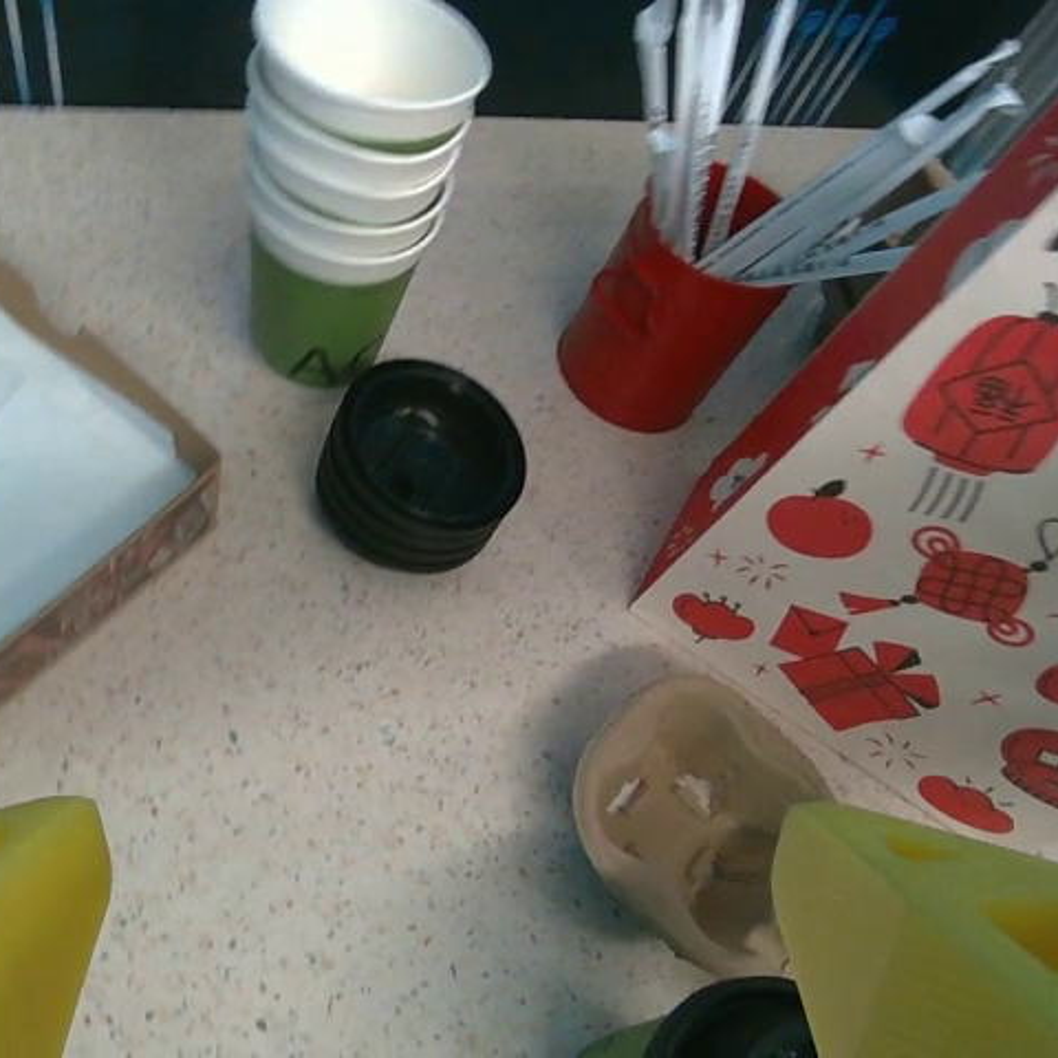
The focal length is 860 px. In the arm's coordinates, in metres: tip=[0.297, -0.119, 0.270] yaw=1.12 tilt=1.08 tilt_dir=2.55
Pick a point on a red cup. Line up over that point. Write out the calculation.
Red cup: pixel (660, 329)
Spot straight below the gripper: (250, 1013)
Error right in the picture ≈ 0.158 m
Error up in the picture ≈ 0.299 m
Picture right, in the arm's axes = (cos(yaw), sin(yaw)) = (cos(1.12), sin(1.12)) = (0.436, 0.900)
Picture up, in the arm's axes = (-sin(yaw), cos(yaw)) = (-0.900, 0.436)
Move = error right * picture right + error up * picture up = 0.158 * (0.436, 0.900) + 0.299 * (-0.900, 0.436) = (-0.200, 0.273) m
New position = tip + move = (0.297, -0.119) + (-0.200, 0.273) = (0.097, 0.154) m
Length of the move = sqrt((-0.200)^2 + 0.273^2) = 0.338 m
Lined up to begin with (within 0.02 m)? 0.338 >= 0.02, so no
